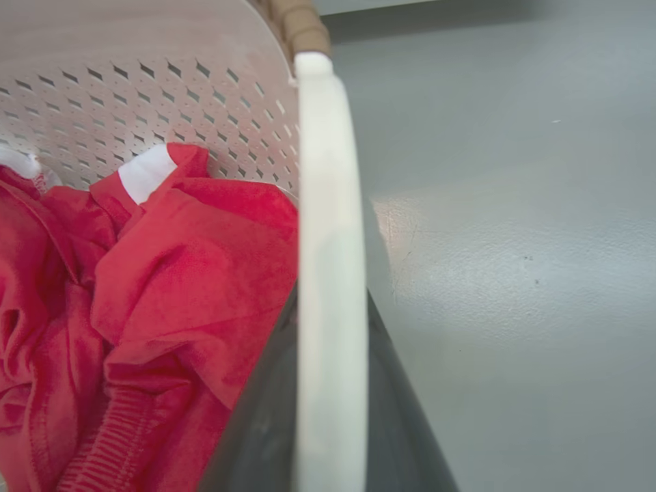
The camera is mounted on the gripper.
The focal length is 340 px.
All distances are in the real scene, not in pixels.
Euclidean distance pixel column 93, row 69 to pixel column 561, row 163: 25 cm
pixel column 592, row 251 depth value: 17 cm
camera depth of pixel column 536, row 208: 18 cm
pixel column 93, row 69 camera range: 18 cm
